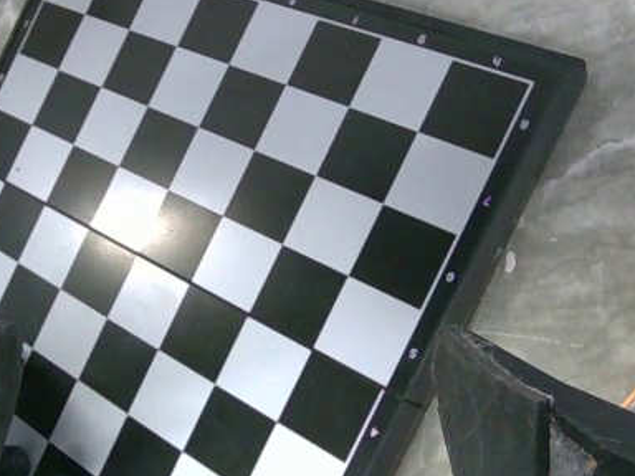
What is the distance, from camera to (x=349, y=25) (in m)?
0.309

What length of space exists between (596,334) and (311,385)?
0.107m

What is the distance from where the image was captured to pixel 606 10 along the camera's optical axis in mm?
291

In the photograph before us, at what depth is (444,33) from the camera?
29.4cm

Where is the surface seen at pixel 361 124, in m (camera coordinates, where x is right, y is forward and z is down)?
(0.017, 0.298, -0.046)

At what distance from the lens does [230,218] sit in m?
0.309

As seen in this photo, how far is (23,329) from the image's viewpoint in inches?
13.21

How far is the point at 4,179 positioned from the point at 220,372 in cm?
16.2

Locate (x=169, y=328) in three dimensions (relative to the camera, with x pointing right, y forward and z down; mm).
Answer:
(-65, 309, 39)

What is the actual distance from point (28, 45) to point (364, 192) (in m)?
0.208

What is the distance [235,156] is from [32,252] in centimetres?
11.6

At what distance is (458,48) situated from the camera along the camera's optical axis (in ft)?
0.953

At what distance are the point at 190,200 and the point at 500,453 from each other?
0.229 m

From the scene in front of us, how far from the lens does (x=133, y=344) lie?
31.3cm

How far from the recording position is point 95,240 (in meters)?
0.331

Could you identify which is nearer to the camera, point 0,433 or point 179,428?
point 0,433

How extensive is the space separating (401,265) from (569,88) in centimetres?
9.0

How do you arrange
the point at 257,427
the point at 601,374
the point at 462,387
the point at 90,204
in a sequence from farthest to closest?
the point at 90,204 → the point at 257,427 → the point at 601,374 → the point at 462,387

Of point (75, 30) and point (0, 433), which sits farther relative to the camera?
point (75, 30)

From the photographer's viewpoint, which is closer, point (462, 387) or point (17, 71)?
point (462, 387)

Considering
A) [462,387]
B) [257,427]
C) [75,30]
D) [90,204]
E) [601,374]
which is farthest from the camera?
[75,30]

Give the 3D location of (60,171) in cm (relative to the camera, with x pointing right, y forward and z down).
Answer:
(-12.8, 34.7, -3.3)

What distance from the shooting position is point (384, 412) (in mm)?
272
